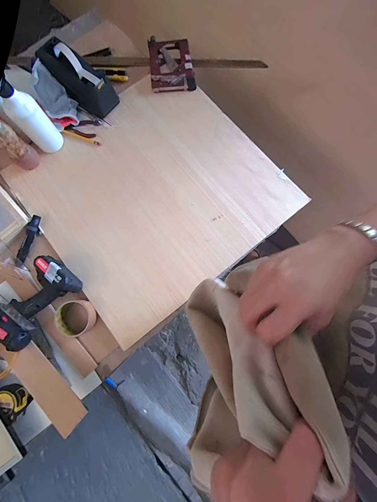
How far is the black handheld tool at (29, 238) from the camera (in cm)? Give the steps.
Opposite edges: (38, 215), (19, 268)
Real span across the line of sight ≈ 14.2 cm
Apparent span = √((38 - 19)² + (268 - 215)²) = 56 px
Focal length ≈ 240 px
Distance from the camera = focal length × real span / apparent span = 240 × 14.2 / 56 = 60.9 cm
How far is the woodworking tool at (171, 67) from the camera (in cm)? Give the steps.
Opposite edges: (171, 40), (171, 91)
Real span across the line of sight ≈ 15.1 cm
Apparent span = 91 - 40 = 51 px
Distance from the camera = focal length × real span / apparent span = 240 × 15.1 / 51 = 71.1 cm
